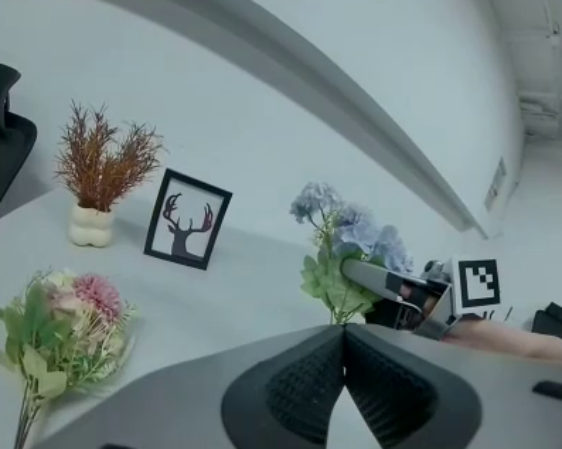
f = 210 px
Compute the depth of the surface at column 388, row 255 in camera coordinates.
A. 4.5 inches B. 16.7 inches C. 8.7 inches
C
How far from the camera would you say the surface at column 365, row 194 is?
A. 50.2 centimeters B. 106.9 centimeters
B
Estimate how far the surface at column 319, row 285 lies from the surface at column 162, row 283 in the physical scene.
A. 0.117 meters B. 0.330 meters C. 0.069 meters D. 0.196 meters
B
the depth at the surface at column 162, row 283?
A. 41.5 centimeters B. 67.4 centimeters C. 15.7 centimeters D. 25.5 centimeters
A
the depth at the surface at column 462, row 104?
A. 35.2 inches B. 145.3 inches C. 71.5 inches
A
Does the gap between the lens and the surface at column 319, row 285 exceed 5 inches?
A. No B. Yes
B
